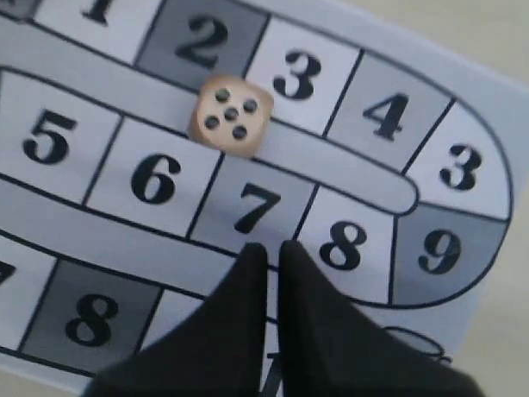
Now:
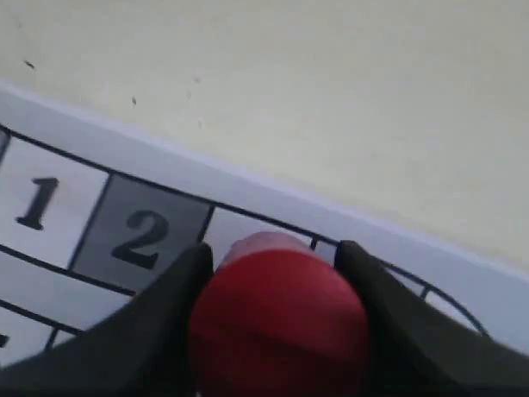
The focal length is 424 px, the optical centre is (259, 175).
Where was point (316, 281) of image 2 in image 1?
moved
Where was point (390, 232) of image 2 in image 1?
[427, 51]
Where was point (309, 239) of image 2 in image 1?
[356, 52]
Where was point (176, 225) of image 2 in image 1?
[234, 32]
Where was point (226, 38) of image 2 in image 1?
out of view
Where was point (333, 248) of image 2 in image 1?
[376, 62]
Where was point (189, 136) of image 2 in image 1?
out of view
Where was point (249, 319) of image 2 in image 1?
moved
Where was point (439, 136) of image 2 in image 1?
out of view
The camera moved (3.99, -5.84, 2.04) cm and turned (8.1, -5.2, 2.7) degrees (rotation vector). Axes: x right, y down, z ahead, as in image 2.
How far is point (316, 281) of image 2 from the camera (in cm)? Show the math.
Same point in image 1: it moved, so can't triangulate
Depth ≈ 8.1 cm
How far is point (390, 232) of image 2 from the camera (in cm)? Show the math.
Same point in image 1: (427, 51)
Lens distortion: small
Without the rotation = (427, 51) rotated by (-8.1, 5.2, -2.7) degrees = (462, 102)
Disparity in y = 102 − 232 = -130 px
Pixels from centre = 102 − 175 = -73 px
Depth = (focal length × move down − pixels from centre × move ahead) / disparity = (424 × (-5.84) − (-73) × 2.04) / (-130) = (-2476.16 − (-148.92)) / (-130) = -2327.24 / (-130) = 17.9 cm
